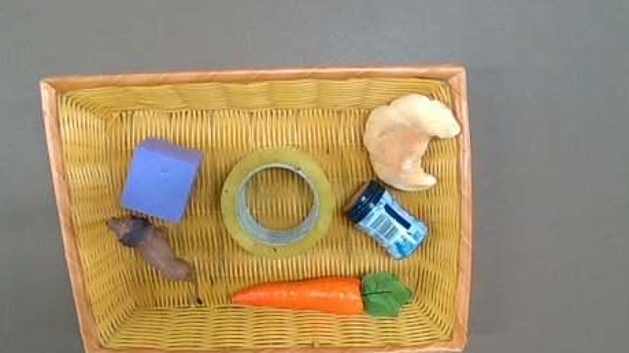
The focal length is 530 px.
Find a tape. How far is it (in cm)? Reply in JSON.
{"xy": [274, 244], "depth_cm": 53.3}
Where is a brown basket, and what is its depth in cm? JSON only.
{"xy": [225, 114], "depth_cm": 54.6}
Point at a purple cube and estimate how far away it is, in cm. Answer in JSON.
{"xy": [162, 175], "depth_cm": 50.2}
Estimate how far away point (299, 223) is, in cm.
56.9
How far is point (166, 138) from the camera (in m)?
0.55
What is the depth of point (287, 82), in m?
0.49
